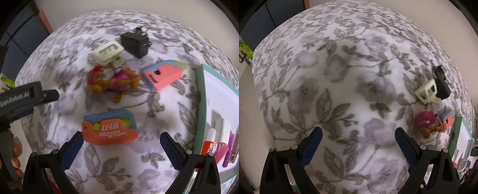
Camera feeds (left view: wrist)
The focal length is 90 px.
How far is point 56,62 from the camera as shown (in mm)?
192

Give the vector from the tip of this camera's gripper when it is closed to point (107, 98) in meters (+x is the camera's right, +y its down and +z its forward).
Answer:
(-0.022, -0.047, 0.012)

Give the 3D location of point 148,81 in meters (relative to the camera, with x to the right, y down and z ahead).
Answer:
(0.039, -0.035, 0.126)

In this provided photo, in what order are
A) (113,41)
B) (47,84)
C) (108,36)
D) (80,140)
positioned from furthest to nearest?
(108,36) > (47,84) > (113,41) > (80,140)

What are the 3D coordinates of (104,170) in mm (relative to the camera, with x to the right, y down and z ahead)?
(-24, 95, 108)

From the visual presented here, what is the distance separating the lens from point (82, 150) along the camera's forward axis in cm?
11.9

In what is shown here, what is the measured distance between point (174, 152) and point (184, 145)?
0.197ft

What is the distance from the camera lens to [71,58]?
0.185 metres

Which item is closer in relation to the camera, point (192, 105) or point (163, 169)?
point (163, 169)

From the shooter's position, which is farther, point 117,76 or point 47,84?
point 47,84

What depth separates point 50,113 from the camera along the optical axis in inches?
5.71

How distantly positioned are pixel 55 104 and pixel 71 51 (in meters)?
0.157

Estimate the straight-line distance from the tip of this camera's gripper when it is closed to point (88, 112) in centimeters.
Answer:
5.9

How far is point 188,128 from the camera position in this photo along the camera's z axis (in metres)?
0.112

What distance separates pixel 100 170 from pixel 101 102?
10.5 centimetres

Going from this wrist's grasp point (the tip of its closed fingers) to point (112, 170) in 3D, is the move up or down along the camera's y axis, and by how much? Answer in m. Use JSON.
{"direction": "down", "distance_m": 0.056}

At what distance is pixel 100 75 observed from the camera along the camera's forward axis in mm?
121

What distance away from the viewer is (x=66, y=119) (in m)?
0.137

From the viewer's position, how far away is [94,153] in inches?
4.60

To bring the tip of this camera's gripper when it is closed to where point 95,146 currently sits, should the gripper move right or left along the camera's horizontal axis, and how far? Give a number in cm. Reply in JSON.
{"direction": "left", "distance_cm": 3.9}

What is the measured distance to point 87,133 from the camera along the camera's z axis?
0.097 m

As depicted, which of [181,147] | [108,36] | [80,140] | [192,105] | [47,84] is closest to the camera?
[181,147]

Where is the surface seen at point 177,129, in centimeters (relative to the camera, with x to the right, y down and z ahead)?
(8.4, 3.7, 11.5)

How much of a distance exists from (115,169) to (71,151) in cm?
7.1

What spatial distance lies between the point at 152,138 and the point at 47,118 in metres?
0.199

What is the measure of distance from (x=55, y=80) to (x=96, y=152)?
0.599 ft
